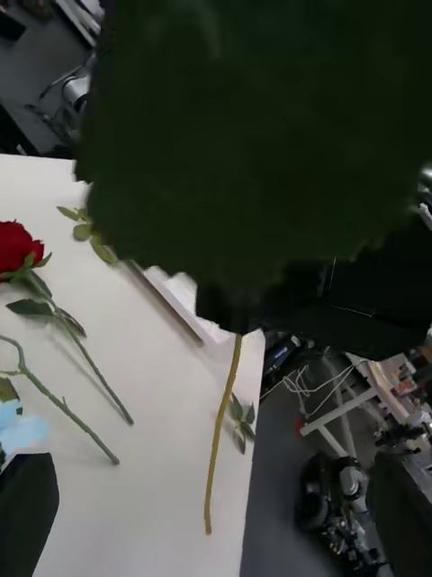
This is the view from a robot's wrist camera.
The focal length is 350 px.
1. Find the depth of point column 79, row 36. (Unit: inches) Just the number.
188.3
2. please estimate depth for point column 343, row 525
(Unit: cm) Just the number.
205.0
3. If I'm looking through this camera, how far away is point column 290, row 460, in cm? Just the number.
247.3
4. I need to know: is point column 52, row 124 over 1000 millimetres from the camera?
yes
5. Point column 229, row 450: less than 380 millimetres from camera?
no
